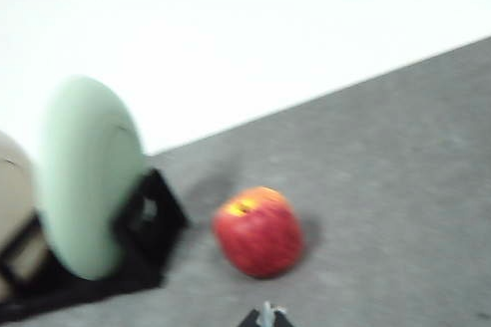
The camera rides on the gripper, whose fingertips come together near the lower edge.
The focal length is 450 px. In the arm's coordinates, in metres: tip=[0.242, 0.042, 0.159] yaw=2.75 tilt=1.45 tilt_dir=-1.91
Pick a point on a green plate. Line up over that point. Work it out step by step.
Green plate: pixel (90, 165)
Where the gripper would land: below the image
Offset right in the image ≈ -0.163 m
Offset up in the image ≈ 0.264 m
Image right, in the arm's axes = (cos(yaw), sin(yaw)) = (cos(2.75), sin(2.75)) = (-0.924, 0.382)
Image up, in the arm's axes = (-sin(yaw), cos(yaw)) = (-0.382, -0.924)
Move = offset right * image right + offset up * image up = -0.163 * (-0.924, 0.382) + 0.264 * (-0.382, -0.924) = (0.050, -0.306) m
Goal = tip + move = (0.242, 0.042) + (0.050, -0.306) = (0.292, -0.264) m
Length of the move = sqrt(0.050^2 + (-0.306)^2) = 0.310 m
Lined up before moving (within 0.02 m)? 0.310 >= 0.02, so no
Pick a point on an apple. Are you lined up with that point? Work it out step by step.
Apple: pixel (256, 227)
Where the gripper would land: below the image
Offset right in the image ≈ -0.039 m
Offset up in the image ≈ 0.215 m
Image right, in the arm's axes = (cos(yaw), sin(yaw)) = (cos(2.75), sin(2.75)) = (-0.924, 0.382)
Image up, in the arm's axes = (-sin(yaw), cos(yaw)) = (-0.382, -0.924)
Move = offset right * image right + offset up * image up = -0.039 * (-0.924, 0.382) + 0.215 * (-0.382, -0.924) = (-0.046, -0.214) m
Goal = tip + move = (0.242, 0.042) + (-0.046, -0.214) = (0.196, -0.172) m
Length of the move = sqrt((-0.046)^2 + (-0.214)^2) = 0.219 m
Lined up (within 0.02 m)? 0.219 >= 0.02, so no
